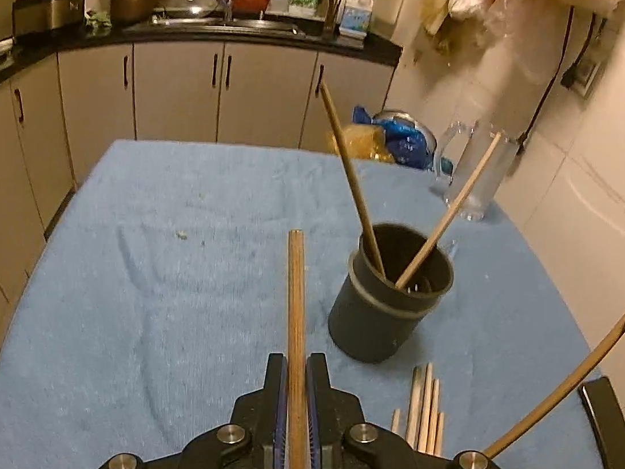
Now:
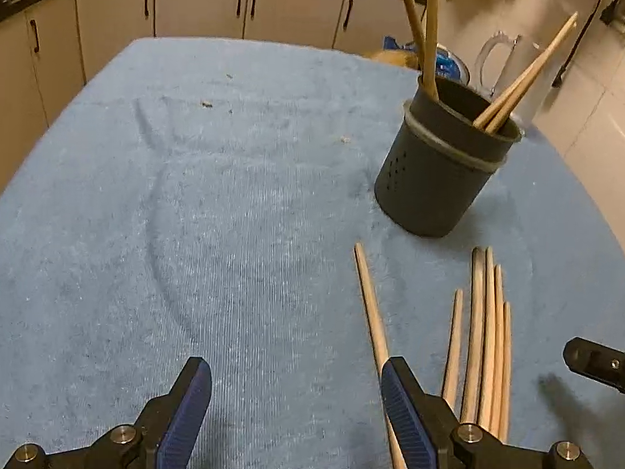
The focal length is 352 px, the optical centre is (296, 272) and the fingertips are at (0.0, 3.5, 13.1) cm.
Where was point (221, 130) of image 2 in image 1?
[196, 266]
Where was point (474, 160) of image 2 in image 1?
[402, 312]
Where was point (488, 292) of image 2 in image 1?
[424, 406]
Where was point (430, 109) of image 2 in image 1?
[366, 272]
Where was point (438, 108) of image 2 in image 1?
[371, 273]
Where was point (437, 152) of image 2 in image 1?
[372, 307]
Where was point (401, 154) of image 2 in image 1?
[347, 302]
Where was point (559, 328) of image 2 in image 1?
[496, 421]
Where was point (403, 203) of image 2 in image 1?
[350, 341]
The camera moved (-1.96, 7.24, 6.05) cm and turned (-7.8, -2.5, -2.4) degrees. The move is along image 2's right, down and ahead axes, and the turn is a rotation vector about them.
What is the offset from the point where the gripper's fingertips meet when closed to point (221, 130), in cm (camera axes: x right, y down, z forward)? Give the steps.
In image 1: (196, 266)
Lens distortion: too large to triangulate
Depth: about 30.4 cm
Right of the camera: about -6.9 cm
Down from the camera: about -13.2 cm
From the fingertips = (right, down, depth) - fingertips = (-6.9, -13.2, 30.4) - (0.0, 3.5, 13.1) = (-6.9, -16.7, 17.3) cm
Is that point where the fingertips would close? no
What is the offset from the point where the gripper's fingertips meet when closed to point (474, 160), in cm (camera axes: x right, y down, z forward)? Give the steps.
In image 1: (402, 312)
Lens distortion: too large to triangulate
Depth: about 19.8 cm
Right of the camera: about 11.5 cm
Down from the camera: about -7.2 cm
From the fingertips = (right, down, depth) - fingertips = (11.5, -7.2, 19.8) - (0.0, 3.5, 13.1) = (11.5, -10.7, 6.7) cm
Is that point where the fingertips would close? no
